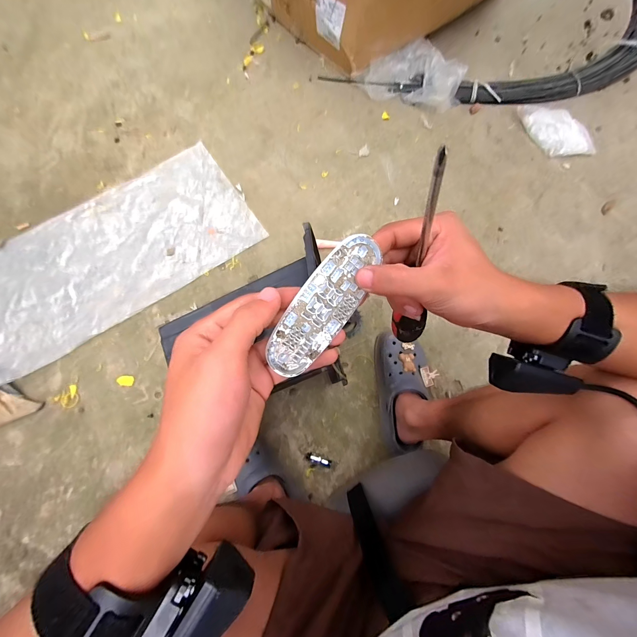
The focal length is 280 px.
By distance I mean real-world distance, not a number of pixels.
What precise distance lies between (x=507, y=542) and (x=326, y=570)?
19.9cm

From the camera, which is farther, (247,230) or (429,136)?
(429,136)

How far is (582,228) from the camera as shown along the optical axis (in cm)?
74.7

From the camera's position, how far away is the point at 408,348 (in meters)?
0.613

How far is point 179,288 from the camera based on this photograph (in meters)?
0.683

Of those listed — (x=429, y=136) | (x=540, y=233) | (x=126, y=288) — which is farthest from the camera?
(x=429, y=136)

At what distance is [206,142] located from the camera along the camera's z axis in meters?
0.799

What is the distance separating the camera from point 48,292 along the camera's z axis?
2.208 ft

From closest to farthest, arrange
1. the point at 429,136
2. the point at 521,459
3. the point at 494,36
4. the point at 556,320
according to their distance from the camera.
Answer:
the point at 556,320 < the point at 521,459 < the point at 429,136 < the point at 494,36

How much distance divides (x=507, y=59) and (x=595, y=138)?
1.266ft

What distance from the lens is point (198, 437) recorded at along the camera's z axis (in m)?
0.140

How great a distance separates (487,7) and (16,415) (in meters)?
1.824

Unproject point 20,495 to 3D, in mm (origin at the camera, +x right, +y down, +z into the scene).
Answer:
(-611, 362, 565)

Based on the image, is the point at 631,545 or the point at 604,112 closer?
the point at 631,545

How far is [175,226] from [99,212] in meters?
0.207

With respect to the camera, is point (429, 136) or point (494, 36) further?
point (494, 36)

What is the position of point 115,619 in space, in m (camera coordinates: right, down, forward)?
(-0.092, 0.137, 0.126)

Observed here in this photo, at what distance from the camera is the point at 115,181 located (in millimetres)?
759

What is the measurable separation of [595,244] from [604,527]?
2.691ft

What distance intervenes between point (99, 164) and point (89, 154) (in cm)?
4.7

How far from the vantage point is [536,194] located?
30.91 inches

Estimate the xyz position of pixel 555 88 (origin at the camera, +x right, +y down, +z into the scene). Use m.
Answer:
(0.722, -0.701, 0.838)

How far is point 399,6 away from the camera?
73.8 cm
